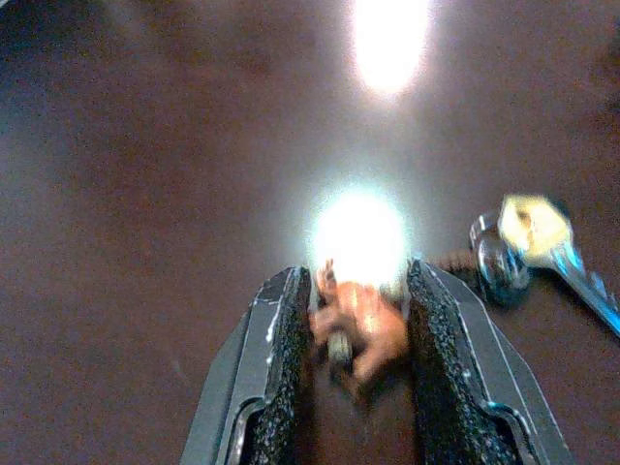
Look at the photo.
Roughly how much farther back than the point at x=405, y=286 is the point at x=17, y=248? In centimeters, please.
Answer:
3 cm.
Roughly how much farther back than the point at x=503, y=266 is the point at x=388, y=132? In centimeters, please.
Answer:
4 cm.
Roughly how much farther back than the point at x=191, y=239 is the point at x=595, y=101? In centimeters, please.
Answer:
2 cm.
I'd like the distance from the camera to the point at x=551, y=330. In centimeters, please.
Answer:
12 cm.
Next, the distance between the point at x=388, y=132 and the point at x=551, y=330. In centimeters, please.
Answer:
9 cm.
